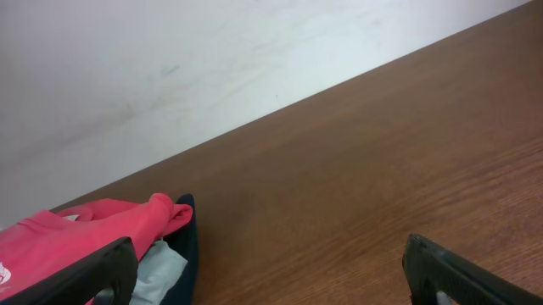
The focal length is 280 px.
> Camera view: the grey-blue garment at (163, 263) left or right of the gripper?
Pretty sure it's left.
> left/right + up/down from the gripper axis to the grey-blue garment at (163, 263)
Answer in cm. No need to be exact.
Move the gripper 9cm to the left and 12cm down.
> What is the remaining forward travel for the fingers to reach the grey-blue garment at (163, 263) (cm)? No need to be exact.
Around 10cm to go.
